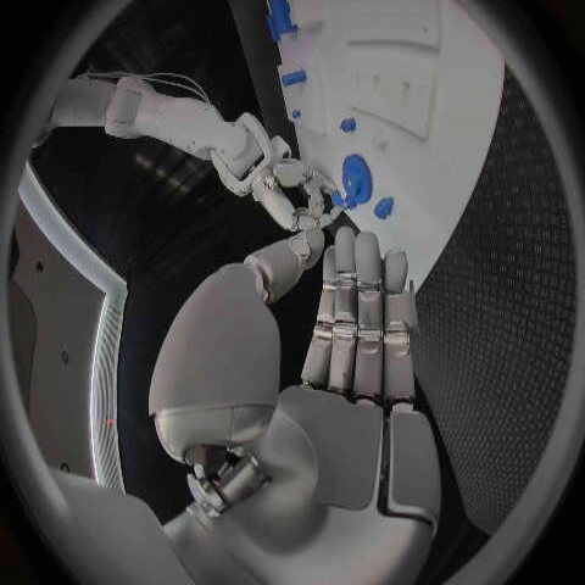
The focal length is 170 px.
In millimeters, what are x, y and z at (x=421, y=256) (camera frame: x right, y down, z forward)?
(146, -32, 155)

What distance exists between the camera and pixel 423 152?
99 mm

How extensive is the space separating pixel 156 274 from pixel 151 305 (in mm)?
250

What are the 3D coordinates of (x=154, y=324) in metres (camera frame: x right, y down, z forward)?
(-1.037, 0.198, 0.950)

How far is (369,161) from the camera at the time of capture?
16.9 cm

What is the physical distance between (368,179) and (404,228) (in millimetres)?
66

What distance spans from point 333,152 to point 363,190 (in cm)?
9.7

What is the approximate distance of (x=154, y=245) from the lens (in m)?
1.201

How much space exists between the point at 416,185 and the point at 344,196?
15.8 centimetres

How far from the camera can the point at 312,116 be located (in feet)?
0.706

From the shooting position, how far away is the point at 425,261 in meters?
0.151

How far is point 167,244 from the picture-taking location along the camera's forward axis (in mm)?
1273

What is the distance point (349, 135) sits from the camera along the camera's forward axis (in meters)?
0.179

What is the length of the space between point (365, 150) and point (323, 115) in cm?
9.3

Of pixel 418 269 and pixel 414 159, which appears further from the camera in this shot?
pixel 418 269

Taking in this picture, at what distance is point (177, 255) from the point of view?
1168mm

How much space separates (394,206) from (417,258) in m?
0.057

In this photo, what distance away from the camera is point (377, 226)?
0.213 m

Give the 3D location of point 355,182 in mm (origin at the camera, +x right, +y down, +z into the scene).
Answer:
(80, -115, 190)

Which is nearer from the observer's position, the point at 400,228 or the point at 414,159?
the point at 414,159
